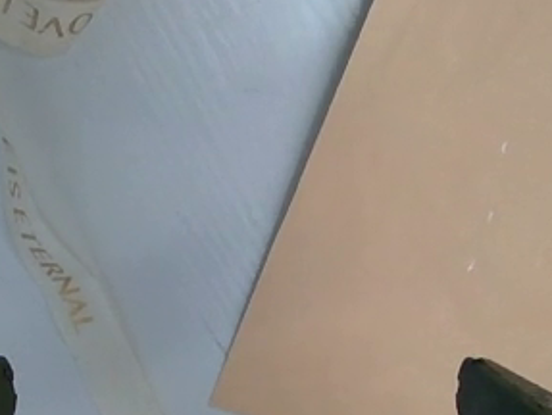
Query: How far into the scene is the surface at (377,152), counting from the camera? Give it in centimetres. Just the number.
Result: 28.1
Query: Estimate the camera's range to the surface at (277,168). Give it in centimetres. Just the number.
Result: 28.2
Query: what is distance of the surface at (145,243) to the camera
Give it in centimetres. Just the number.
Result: 28.8
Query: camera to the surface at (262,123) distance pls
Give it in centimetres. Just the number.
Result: 27.7
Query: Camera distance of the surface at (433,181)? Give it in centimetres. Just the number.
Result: 28.5
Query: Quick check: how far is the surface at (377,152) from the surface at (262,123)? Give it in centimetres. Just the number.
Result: 4.3
